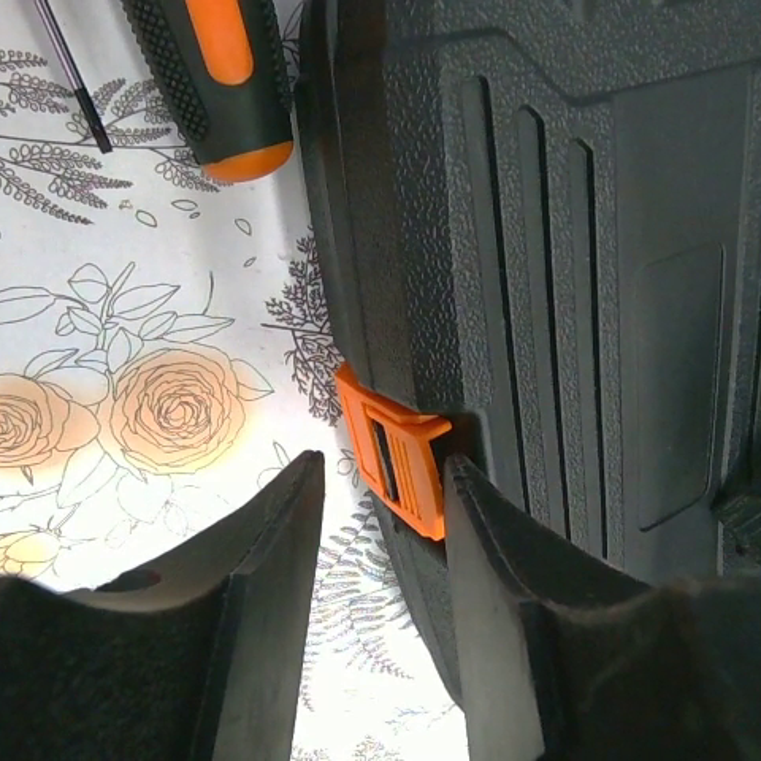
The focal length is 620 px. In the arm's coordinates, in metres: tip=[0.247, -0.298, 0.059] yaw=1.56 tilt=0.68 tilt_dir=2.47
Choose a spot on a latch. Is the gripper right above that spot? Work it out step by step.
Latch: at (395, 452)
Going straight down, the gripper lands at: (311, 398)
Offset right in the picture ≈ 0.007 m
Offset up in the picture ≈ 0.000 m
Picture right, in the arm's axes = (cos(yaw), sin(yaw)) = (cos(1.56), sin(1.56)) = (0.011, 1.000)
Picture up, in the arm's axes = (-sin(yaw), cos(yaw)) = (-1.000, 0.011)
Move = offset right × picture right + offset up × picture up = 0.007 × (0.011, 1.000) + 0.000 × (-1.000, 0.011) = (0.000, 0.007) m
Goal = tip + move = (0.247, -0.298) + (0.000, 0.007) = (0.247, -0.291) m
Length of the move = √(0.000² + 0.007²) = 0.007 m
Lined up (within 0.02 m)? 0.007 < 0.02, so yes
